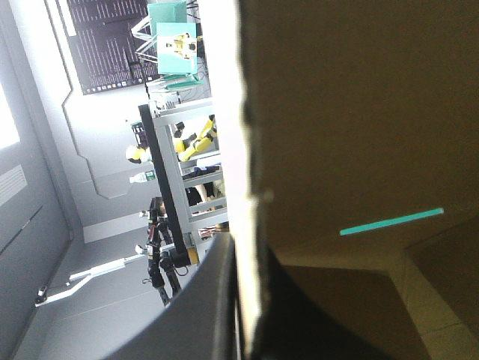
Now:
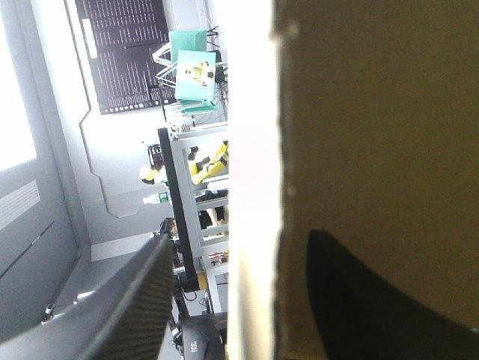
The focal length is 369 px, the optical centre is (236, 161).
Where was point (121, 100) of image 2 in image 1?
[103, 79]
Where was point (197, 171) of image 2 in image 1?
[184, 148]
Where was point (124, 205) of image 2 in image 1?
[113, 186]
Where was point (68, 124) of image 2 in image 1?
[51, 106]
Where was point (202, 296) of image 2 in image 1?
[193, 271]
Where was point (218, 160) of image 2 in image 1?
[204, 136]
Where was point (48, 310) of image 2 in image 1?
[41, 293]
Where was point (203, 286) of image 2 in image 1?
[194, 260]
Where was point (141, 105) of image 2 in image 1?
[123, 83]
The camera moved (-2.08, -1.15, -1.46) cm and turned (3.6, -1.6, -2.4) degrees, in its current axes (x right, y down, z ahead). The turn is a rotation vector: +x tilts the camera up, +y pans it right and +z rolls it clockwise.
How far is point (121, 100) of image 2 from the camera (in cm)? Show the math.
Same point in image 1: (103, 79)
Lens distortion: small
Corrected for the turn = (103, 79) rotated by (-3.6, 1.6, 2.4) degrees = (119, 99)
Parallax in x = 119 - 121 = -2 px, too small to triangulate
Estimated depth ~ 512.8 cm
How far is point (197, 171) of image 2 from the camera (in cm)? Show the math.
Same point in image 1: (184, 148)
Lens distortion: small
Corrected for the turn = (184, 148) rotated by (-3.6, 1.6, 2.4) degrees = (195, 169)
Parallax in x = 195 - 197 = -2 px, too small to triangulate
Estimated depth ~ 339.5 cm
